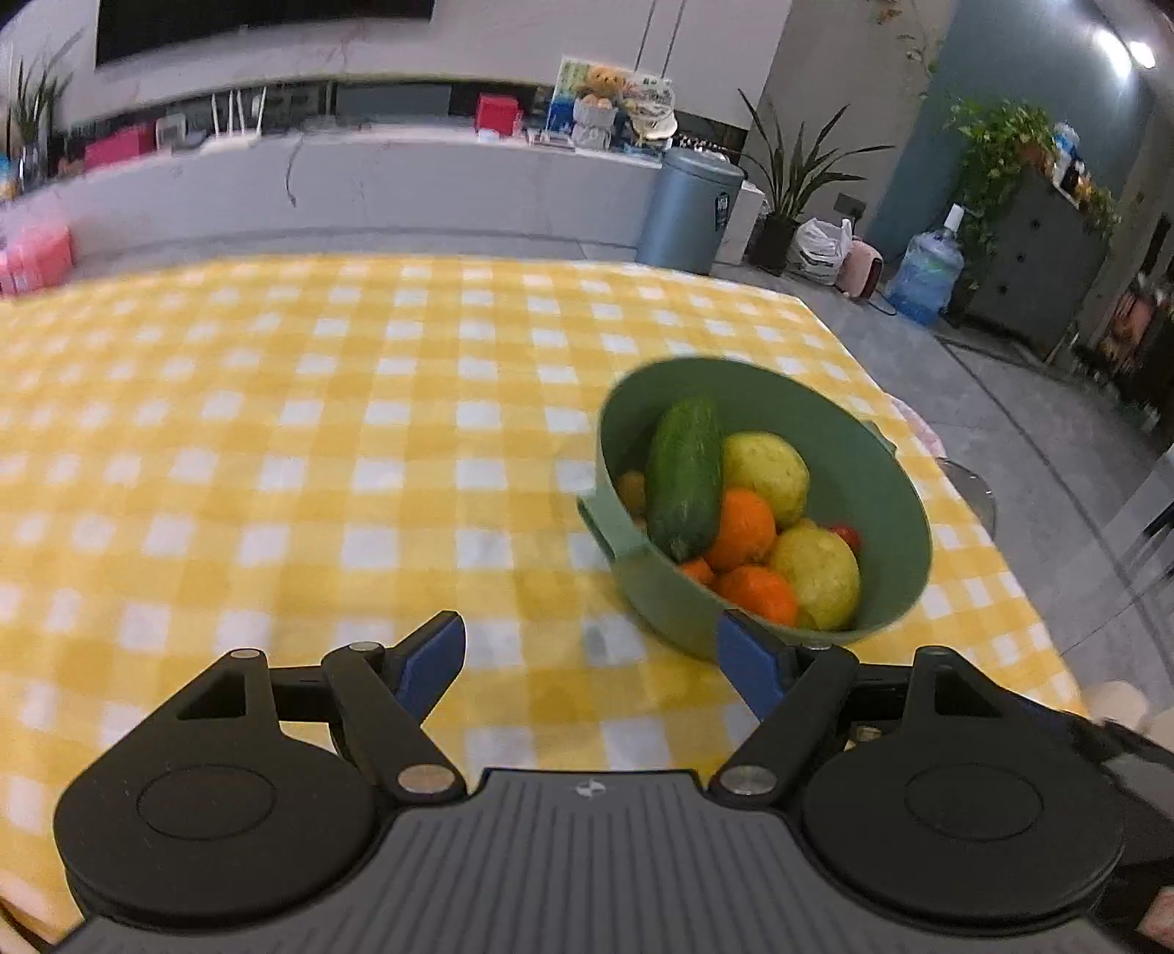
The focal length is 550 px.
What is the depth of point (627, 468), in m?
0.289
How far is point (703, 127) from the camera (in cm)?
166.1
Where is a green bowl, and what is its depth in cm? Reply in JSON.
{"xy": [862, 488], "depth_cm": 32.2}
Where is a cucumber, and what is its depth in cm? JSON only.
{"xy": [682, 478], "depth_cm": 23.3}
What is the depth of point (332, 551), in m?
0.258
